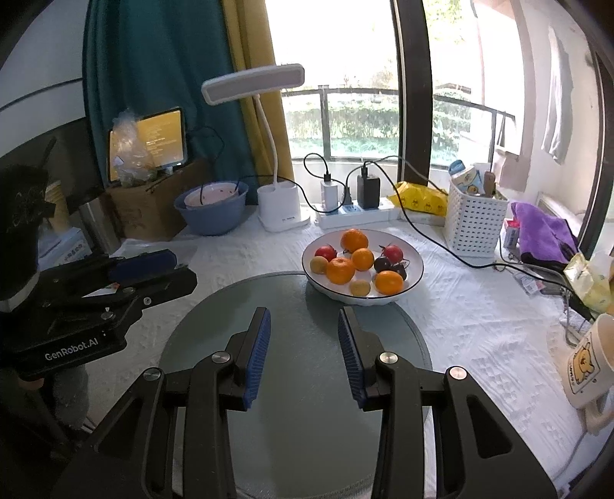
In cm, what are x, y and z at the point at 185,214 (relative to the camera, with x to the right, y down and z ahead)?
(-23.4, -7.2, 42.4)

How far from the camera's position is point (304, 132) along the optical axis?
179.1 centimetres

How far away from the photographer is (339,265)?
12.13 inches

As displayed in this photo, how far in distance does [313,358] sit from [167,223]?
0.423m

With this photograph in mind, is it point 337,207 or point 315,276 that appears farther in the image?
point 337,207

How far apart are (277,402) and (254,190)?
490mm

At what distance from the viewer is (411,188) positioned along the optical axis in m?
0.451

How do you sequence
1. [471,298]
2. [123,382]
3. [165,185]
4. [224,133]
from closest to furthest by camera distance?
[123,382]
[471,298]
[165,185]
[224,133]

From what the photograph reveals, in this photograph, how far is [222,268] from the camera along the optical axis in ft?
1.270

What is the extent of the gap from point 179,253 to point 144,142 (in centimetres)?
31.5

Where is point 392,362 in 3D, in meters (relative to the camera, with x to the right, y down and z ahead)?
(0.032, 0.040, 0.074)

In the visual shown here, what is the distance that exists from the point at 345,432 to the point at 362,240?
275 mm

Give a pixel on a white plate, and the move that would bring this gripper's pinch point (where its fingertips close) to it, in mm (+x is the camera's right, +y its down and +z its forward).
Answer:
(361,301), offset (67, 23, 137)

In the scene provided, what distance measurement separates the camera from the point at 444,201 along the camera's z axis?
16.61 inches

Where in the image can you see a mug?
(587,365)

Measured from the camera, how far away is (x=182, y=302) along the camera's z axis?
319 millimetres

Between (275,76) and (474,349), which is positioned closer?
(474,349)

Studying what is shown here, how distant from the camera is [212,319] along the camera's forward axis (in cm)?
29.1

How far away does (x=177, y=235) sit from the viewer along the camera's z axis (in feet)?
1.612
